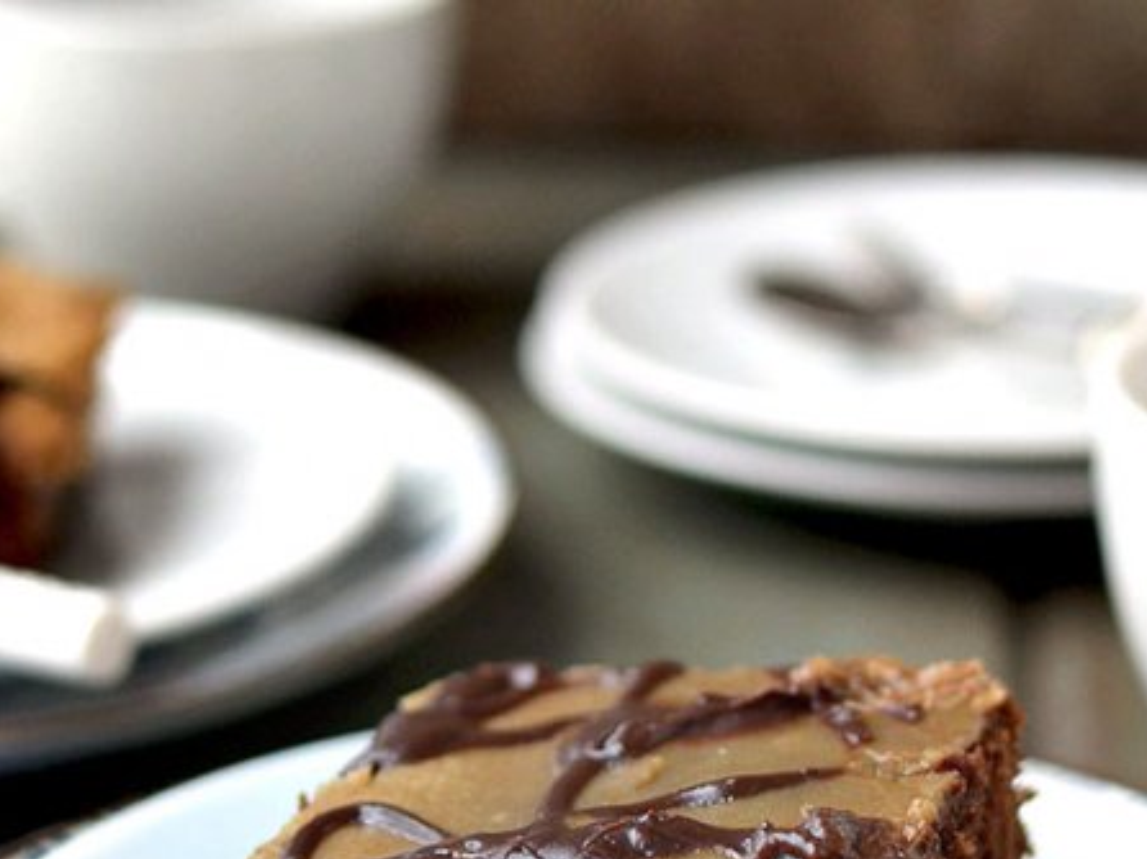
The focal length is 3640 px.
Find the depth of the white saucer at pixel (783, 456).
=> 62.6 cm
Between point (142, 189) and point (811, 636), which is nearer the lens?
=> point (811, 636)
camera to point (433, 45) distance pls
=> 74.4 cm
Work out how far point (65, 783) is from the camera's viewpoint.
=> 55.0 cm
